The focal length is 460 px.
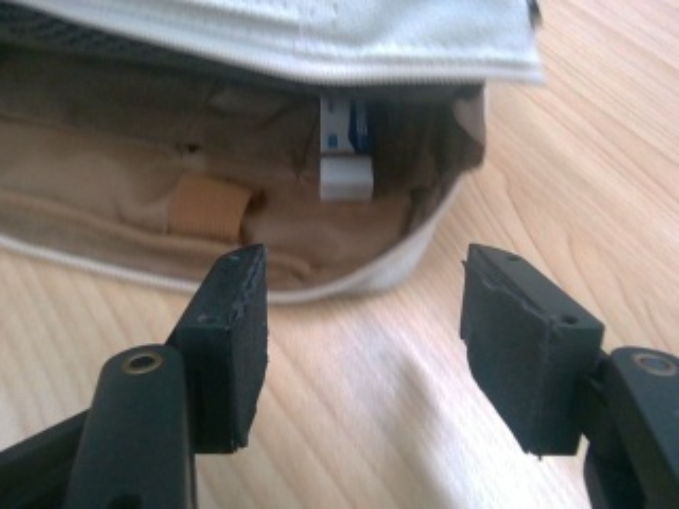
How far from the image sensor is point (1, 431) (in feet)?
0.428

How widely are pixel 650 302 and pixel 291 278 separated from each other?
4.58 inches

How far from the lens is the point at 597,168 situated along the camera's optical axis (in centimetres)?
17.6

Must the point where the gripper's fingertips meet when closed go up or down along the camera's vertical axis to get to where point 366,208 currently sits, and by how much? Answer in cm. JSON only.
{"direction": "up", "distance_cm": 2.1}

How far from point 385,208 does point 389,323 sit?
37 mm

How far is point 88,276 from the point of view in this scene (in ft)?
0.502

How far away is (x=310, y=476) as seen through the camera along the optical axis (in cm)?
12.7

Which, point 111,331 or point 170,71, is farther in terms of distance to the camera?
point 170,71

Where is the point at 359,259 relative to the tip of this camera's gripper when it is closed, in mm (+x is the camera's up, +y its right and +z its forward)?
(5, 1, 30)

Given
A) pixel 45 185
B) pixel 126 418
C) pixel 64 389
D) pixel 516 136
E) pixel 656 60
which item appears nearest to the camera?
pixel 126 418

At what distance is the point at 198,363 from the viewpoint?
0.223 feet

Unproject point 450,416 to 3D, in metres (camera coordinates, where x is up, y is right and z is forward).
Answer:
(-0.047, 0.032, 0.135)

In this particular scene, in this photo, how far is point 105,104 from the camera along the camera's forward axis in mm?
169

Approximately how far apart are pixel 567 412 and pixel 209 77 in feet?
0.523

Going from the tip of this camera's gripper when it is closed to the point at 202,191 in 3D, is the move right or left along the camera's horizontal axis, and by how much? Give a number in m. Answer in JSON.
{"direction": "left", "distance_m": 0.049}

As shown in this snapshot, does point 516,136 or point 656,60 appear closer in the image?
point 516,136

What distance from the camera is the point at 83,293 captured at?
0.150 metres

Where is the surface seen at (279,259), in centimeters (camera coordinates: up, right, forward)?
(-0.2, -1.9, 14.2)

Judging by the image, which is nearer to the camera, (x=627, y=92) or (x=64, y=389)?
(x=64, y=389)

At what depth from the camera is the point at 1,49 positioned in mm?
178

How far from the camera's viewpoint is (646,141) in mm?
183

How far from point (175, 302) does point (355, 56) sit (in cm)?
9.8

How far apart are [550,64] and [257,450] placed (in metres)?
0.193

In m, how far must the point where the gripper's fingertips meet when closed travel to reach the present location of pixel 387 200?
0.047

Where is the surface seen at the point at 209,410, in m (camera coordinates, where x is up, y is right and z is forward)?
(-0.024, -0.020, 0.069)

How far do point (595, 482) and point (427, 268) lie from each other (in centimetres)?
9.4

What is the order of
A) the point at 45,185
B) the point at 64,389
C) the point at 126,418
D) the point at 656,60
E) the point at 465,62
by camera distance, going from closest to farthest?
the point at 126,418 → the point at 465,62 → the point at 64,389 → the point at 45,185 → the point at 656,60
